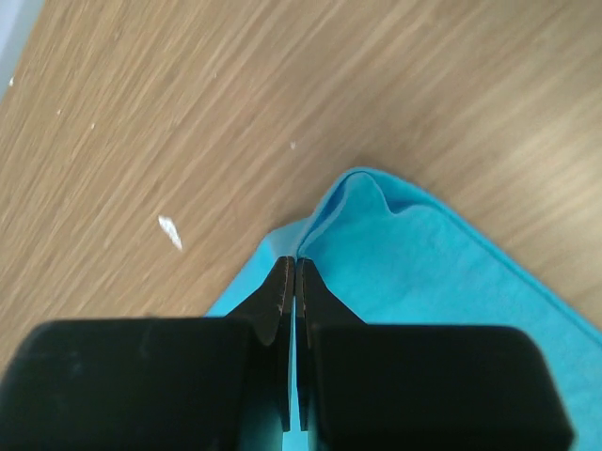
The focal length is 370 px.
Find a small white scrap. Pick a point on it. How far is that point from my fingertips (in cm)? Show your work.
Where the fingertips would meet: at (295, 269), depth ~ 14.9 cm
Small white scrap: at (166, 223), depth ~ 27.0 cm
Ahead = object depth - fingertip depth = 27.0 - 14.9 = 12.1 cm
Right of the fingertips ~ -9.7 cm
Down from the fingertips ~ -1.9 cm
Distance = sqrt(ahead**2 + right**2 + down**2) = sqrt(12.1**2 + (-9.7)**2 + (-1.9)**2) = 15.6 cm
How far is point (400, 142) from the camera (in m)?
0.197
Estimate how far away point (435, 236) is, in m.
0.200
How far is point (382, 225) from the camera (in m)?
0.210
